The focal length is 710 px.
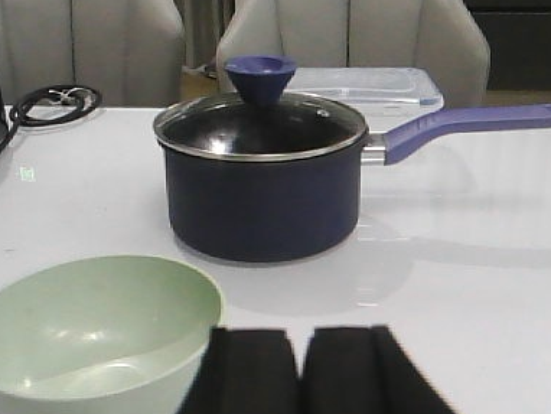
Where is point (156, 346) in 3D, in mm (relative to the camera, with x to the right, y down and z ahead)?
(-74, 87, 445)

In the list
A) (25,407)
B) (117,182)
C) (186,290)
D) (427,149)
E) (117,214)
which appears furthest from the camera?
(427,149)

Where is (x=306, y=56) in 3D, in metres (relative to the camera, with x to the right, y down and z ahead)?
(0.061, -0.296, 1.394)

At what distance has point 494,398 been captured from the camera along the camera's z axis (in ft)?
1.326

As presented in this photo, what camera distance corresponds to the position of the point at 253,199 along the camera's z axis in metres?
0.518

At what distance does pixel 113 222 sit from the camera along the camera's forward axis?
620 millimetres

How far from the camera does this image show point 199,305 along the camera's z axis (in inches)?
16.66

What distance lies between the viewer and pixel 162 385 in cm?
33.6

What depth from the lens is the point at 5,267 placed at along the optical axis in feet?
1.807

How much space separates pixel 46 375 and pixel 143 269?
0.082 meters

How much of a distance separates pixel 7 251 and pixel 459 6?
3.351ft

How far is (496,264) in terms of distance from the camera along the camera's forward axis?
1.793 ft

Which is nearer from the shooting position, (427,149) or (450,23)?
(427,149)

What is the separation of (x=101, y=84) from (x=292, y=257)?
116.5cm

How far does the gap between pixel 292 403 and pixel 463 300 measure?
1.404ft

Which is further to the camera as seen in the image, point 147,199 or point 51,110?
point 51,110

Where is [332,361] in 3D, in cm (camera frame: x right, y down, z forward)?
(0.8, 2.2, 10.4)

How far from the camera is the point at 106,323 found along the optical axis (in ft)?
1.484

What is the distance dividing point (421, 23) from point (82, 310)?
108.1 cm

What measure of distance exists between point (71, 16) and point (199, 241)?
1187mm

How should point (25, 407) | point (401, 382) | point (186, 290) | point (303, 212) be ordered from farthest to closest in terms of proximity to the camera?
point (303, 212)
point (186, 290)
point (25, 407)
point (401, 382)

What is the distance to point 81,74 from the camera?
5.281ft

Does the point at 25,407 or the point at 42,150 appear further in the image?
the point at 42,150
